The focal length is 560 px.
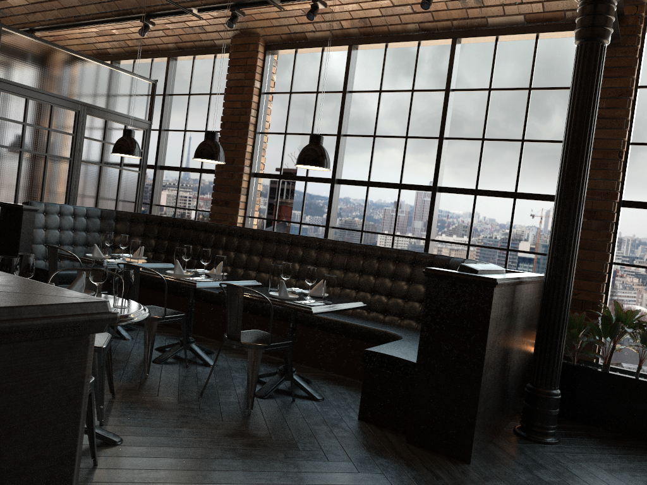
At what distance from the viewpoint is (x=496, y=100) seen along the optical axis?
561cm

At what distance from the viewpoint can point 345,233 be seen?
6428 millimetres

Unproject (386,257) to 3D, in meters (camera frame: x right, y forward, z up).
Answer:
(0.63, 5.53, -0.15)

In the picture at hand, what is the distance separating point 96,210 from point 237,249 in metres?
1.89

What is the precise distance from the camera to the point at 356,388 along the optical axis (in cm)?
476

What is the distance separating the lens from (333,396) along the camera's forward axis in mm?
4450

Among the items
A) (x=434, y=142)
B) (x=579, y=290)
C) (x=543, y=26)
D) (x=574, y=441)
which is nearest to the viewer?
(x=574, y=441)

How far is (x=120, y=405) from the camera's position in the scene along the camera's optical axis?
3.68 metres

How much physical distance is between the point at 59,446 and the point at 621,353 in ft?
16.7

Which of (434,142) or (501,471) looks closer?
(501,471)

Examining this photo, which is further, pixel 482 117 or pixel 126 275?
pixel 482 117

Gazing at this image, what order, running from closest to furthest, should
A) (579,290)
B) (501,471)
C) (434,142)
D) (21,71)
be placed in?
(501,471) < (579,290) < (434,142) < (21,71)

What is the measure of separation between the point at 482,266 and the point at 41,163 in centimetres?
535

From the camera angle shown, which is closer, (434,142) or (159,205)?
(434,142)

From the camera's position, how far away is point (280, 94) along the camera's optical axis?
698 cm

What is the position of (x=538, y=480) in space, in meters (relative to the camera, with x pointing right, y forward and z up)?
(1.27, 3.32, -1.41)

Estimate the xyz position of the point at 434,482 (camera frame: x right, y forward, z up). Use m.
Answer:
(0.62, 3.11, -1.33)

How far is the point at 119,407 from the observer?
12.0ft

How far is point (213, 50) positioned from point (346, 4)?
7.57 feet

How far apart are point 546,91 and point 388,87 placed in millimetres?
1670

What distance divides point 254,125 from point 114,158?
2014 millimetres

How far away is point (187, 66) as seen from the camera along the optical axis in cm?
782

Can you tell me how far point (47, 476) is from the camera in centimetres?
95
